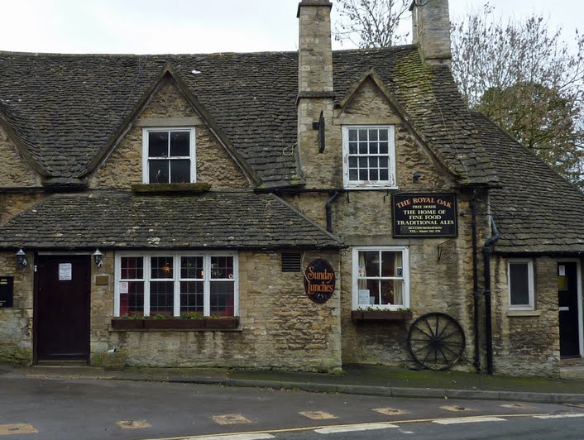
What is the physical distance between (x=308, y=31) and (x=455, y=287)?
763 cm

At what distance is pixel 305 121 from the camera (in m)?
16.1

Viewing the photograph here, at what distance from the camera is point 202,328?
1385cm

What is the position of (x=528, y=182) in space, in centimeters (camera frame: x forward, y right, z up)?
(1804, 669, 107)

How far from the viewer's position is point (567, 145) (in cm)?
2598

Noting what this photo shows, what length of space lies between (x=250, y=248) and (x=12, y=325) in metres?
5.66

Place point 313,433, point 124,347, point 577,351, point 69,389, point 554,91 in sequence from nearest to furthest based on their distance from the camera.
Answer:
point 313,433 < point 69,389 < point 124,347 < point 577,351 < point 554,91

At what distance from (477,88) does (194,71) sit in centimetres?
1313

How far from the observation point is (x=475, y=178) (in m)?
15.7

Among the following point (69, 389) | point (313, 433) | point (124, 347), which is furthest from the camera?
point (124, 347)

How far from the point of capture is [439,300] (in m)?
15.5

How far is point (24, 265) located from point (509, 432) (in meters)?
10.4

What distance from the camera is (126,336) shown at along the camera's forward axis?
544 inches

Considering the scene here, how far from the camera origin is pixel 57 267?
555 inches

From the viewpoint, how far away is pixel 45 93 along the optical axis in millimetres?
18735

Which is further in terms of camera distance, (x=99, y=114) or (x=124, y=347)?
(x=99, y=114)

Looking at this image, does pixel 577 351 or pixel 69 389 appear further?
pixel 577 351

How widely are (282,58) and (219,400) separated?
42.8 ft

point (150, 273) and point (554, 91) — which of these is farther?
point (554, 91)

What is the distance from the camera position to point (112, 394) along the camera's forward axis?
11.1m

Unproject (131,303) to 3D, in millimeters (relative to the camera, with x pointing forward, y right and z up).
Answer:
(14188, -3760, -1943)

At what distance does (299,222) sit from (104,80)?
9.14m

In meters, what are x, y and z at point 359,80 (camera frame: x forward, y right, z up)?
(16.19, 1.74, 3.62)
